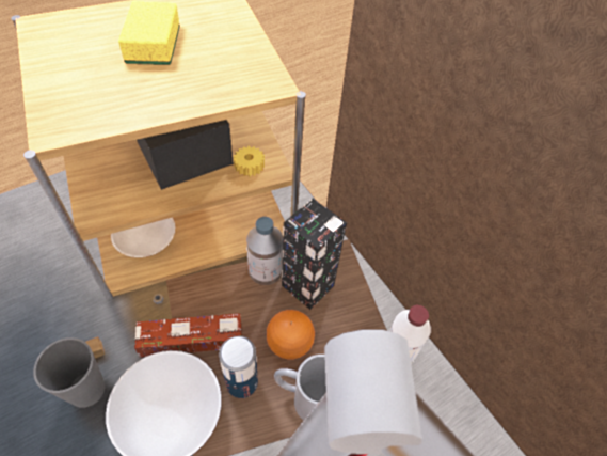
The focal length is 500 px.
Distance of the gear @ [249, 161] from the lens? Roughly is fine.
Approximately 837 mm
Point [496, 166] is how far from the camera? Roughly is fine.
Approximately 1044 mm
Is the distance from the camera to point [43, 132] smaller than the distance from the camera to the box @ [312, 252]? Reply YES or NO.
YES
